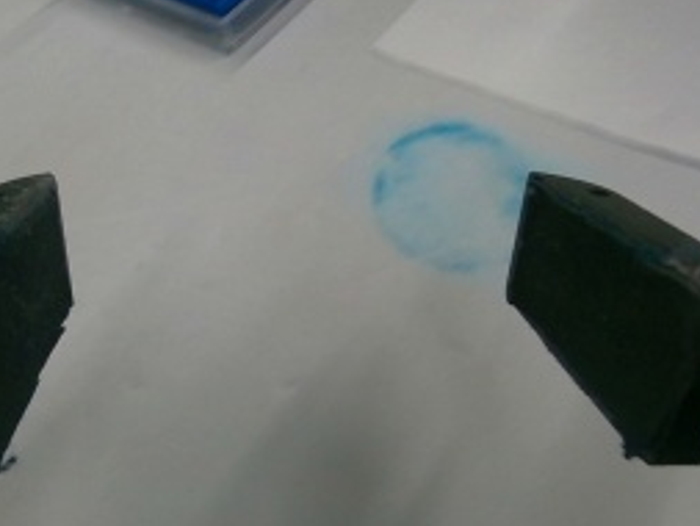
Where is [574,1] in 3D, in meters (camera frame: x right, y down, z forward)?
(0.072, -0.085, 0.206)

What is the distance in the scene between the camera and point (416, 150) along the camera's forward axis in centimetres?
17.5

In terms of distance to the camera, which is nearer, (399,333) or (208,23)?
(399,333)

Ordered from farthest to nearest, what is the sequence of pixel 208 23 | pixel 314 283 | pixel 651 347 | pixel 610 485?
pixel 208 23, pixel 314 283, pixel 610 485, pixel 651 347

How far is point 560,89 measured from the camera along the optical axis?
7.29 inches

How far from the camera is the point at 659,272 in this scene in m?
0.072

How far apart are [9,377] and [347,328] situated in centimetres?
8.3

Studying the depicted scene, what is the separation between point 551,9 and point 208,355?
0.157 m

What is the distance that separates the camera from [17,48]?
0.689 feet

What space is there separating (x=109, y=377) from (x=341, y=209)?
75 millimetres

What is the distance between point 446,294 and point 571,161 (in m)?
0.054

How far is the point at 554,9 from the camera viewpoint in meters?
0.204

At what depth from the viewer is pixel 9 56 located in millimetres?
207

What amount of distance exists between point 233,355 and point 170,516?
38 millimetres

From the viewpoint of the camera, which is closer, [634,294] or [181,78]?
[634,294]

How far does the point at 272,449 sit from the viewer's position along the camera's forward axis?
0.131 metres

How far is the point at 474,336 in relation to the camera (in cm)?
14.5

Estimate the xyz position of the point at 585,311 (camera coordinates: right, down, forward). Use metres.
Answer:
(0.030, 0.006, 0.084)

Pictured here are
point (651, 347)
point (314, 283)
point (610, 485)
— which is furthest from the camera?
point (314, 283)

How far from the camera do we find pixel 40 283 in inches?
3.47

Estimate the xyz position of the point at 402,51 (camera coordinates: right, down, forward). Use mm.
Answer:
(16, -69, 198)

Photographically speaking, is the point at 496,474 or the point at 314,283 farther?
the point at 314,283

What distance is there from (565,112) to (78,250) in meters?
0.144
